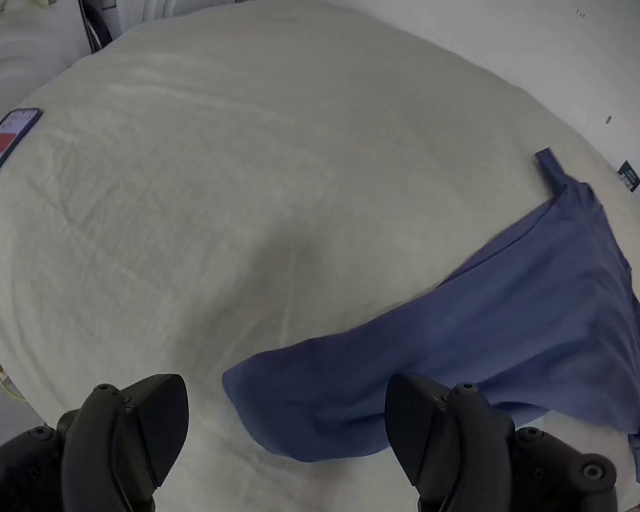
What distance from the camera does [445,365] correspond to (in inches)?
6.15

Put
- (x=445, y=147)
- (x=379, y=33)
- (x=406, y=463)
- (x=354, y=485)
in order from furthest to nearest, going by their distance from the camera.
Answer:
(x=379, y=33) > (x=445, y=147) > (x=354, y=485) > (x=406, y=463)

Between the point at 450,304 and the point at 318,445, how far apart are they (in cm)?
12.2

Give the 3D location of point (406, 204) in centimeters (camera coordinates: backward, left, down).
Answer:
(-20.9, -7.2, -4.2)

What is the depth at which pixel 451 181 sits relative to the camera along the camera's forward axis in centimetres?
23.8

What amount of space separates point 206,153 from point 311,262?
0.422ft

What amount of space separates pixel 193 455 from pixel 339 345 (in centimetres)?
10.3

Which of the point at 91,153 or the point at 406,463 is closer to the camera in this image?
the point at 406,463

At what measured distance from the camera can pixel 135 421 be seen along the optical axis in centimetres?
5.7

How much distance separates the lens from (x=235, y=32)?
352mm

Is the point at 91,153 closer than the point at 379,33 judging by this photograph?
Yes

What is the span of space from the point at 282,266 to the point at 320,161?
102 mm

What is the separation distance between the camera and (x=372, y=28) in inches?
21.34

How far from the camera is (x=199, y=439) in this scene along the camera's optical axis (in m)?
0.109

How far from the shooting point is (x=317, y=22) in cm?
45.8

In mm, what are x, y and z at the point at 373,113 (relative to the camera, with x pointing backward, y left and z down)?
(-269, -64, -158)

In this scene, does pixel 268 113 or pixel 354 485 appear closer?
pixel 354 485

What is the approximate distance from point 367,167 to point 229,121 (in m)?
0.136

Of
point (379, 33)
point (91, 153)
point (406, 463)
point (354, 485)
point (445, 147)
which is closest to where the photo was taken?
point (406, 463)

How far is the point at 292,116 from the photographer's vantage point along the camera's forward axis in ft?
0.784

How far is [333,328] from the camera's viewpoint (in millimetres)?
151

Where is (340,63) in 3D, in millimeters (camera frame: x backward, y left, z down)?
(-330, -38, -286)

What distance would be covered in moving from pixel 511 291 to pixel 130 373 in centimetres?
28.0
